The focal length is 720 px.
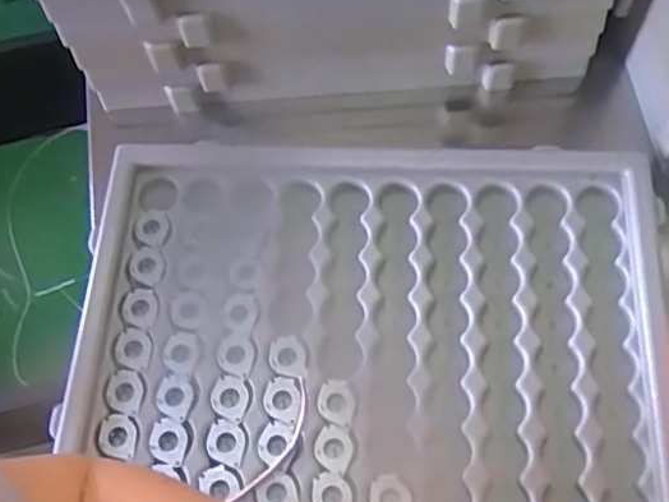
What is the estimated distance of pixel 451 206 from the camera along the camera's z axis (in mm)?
536

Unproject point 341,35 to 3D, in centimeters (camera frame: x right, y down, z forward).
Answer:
(0.6, -16.5, 56.0)

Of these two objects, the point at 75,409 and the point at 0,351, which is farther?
the point at 0,351

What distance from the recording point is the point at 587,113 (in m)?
0.657

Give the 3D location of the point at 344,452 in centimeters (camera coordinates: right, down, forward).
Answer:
(0.6, 13.0, 46.0)

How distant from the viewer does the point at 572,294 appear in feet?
1.633

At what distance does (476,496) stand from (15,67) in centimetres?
72.6

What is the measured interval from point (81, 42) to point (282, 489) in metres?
0.358

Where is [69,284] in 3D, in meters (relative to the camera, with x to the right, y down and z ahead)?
(-0.300, 0.038, 0.825)

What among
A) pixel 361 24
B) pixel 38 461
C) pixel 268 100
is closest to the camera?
pixel 38 461

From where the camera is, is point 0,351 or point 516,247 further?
point 0,351

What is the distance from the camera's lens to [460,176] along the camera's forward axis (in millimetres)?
536

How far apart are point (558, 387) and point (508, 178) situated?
0.158 metres

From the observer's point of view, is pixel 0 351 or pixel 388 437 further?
pixel 0 351

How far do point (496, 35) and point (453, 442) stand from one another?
0.300 meters

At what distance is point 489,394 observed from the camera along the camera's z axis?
471 millimetres

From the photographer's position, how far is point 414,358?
48.6 cm

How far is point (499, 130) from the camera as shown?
653 mm

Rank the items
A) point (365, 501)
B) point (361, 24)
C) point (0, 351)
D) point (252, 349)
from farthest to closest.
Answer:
point (0, 351) > point (361, 24) > point (252, 349) > point (365, 501)

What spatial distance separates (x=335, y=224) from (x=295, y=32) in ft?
0.494

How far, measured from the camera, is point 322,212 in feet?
1.778

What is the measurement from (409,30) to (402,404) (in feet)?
0.906

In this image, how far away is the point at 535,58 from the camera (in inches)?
22.50
